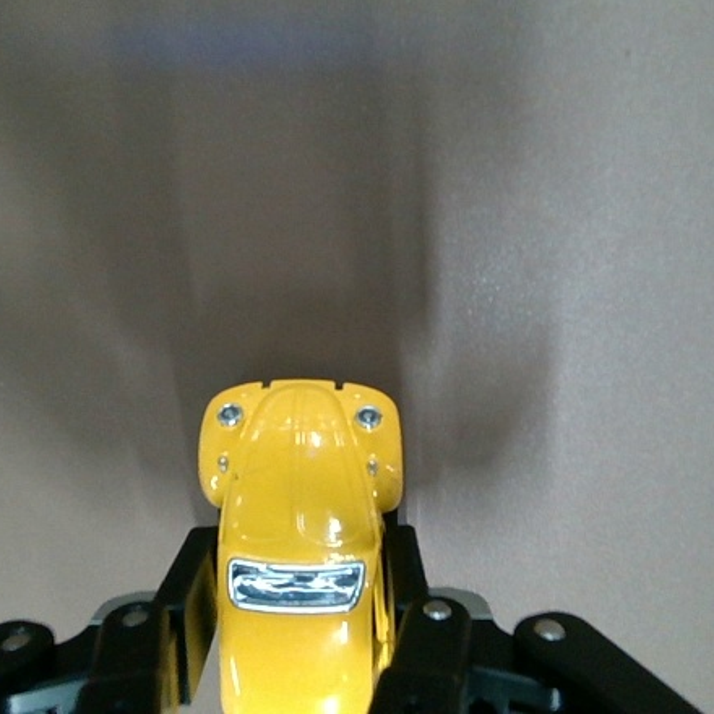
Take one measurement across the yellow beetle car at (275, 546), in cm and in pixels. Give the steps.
True size ≈ 3.3 cm
Edge pixels: (219, 546), (380, 546)
Apparent size = 380 − 219 = 161 px
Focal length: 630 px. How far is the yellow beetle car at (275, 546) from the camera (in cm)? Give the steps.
Depth = focal length × true size / apparent size = 630 × 3.3 / 161 = 12.9 cm
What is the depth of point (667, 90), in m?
0.129
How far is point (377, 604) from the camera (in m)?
0.133
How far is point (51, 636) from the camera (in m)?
0.108
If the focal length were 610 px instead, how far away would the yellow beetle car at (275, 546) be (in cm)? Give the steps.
Depth = focal length × true size / apparent size = 610 × 3.3 / 161 = 12.5 cm
